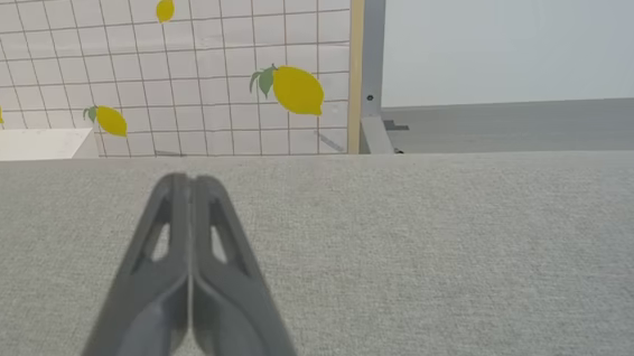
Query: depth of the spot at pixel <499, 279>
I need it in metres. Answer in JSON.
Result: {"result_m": 0.311}
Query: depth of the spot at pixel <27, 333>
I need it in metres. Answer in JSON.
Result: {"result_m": 0.257}
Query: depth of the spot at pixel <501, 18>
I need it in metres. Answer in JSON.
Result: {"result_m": 1.009}
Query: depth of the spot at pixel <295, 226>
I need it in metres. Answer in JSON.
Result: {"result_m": 0.341}
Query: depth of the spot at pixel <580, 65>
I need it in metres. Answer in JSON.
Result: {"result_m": 1.059}
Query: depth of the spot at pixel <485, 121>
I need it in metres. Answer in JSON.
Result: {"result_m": 1.112}
